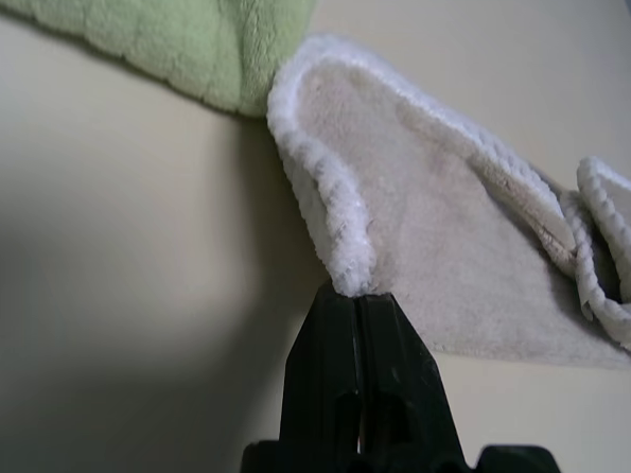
Input: Please estimate how far the point at x=74, y=161 lies from the towel at x=437, y=230. Tell me briefly.
Output: Estimated: 13.5 centimeters.
Input: I'd like to know the distance between the point at x=494, y=438 and the point at x=209, y=377. Tell me briefly.
Output: 14.2 centimeters
Input: Which is closer: the point at x=19, y=132, the towel at x=437, y=230? Tell me briefly.
Output: Pretty sure it's the point at x=19, y=132.
